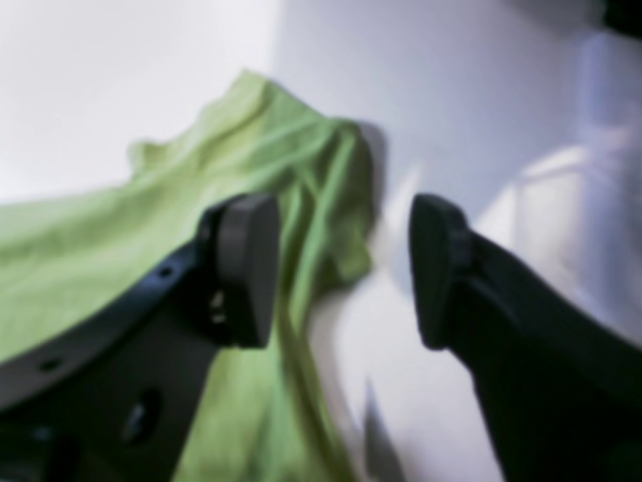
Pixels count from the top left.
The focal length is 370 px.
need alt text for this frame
Blurry wrist-camera view of two dark gripper fingers over rumpled green cloth on a pale surface.

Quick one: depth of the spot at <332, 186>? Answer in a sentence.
The spot at <332, 186> sits about 25.3 cm away.

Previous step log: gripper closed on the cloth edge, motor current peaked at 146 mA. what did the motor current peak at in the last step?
It peaked at 146 mA.

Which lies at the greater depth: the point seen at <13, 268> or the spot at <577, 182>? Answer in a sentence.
That's the point seen at <13, 268>.

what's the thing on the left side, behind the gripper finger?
It's a piece of green fabric with folds in it.

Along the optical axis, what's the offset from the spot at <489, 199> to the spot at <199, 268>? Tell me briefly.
Estimated -13.3 cm.

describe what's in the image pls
Two dark gripper fingers reach in from the lower corners, with a folded green cloth on a pale surface below them and some blurry dark and whitish shapes at the right.

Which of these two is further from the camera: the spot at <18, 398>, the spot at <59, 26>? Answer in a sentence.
I think the spot at <59, 26>.

